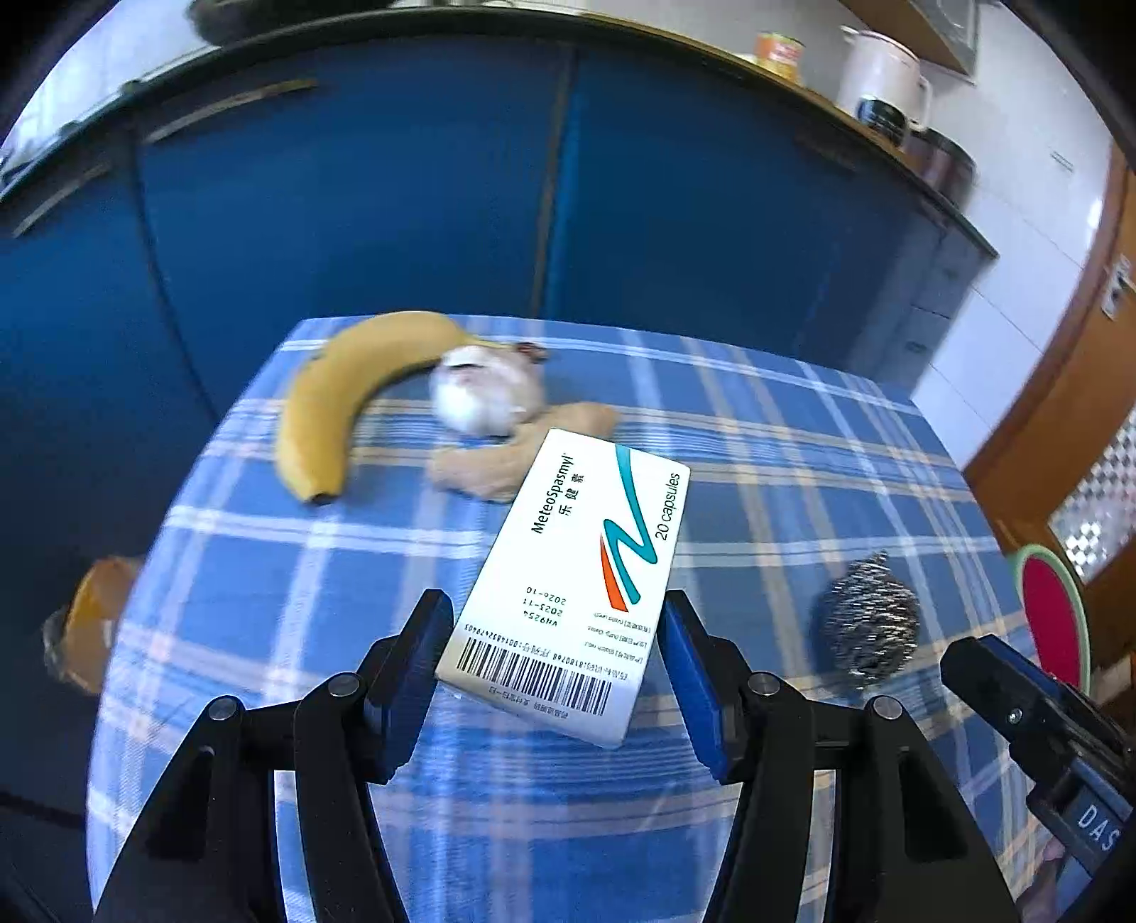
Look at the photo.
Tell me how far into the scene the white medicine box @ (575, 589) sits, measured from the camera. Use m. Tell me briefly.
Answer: The camera sees the white medicine box @ (575, 589) at a depth of 0.111 m.
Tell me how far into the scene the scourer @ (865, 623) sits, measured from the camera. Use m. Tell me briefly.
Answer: The camera sees the scourer @ (865, 623) at a depth of 0.133 m.
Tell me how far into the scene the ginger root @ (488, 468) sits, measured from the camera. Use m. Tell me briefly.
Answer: The camera sees the ginger root @ (488, 468) at a depth of 0.182 m.
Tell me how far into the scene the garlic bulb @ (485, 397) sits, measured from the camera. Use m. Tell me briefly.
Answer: The camera sees the garlic bulb @ (485, 397) at a depth of 0.195 m.
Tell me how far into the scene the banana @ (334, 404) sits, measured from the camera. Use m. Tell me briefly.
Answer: The camera sees the banana @ (334, 404) at a depth of 0.188 m.
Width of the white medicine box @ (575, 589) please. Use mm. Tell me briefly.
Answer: The white medicine box @ (575, 589) is approximately 49 mm in width.
